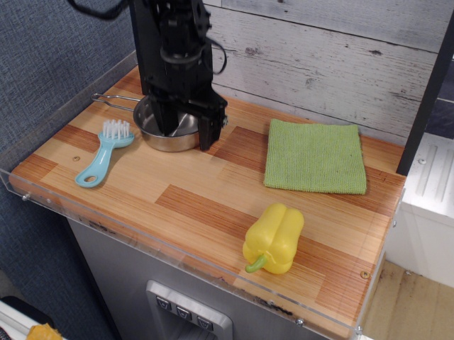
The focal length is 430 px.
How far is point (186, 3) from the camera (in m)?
0.375
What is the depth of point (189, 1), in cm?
37.9
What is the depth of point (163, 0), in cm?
36.8
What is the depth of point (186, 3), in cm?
37.3
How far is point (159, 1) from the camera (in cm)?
37.7
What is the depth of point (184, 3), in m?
0.372
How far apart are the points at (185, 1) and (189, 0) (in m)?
0.009
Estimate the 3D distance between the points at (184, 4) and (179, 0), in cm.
1.7
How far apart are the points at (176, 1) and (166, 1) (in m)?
0.009
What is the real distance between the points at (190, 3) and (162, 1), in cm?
2.5
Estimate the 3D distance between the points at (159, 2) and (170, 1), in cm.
1.6
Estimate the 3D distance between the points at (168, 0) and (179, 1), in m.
0.010
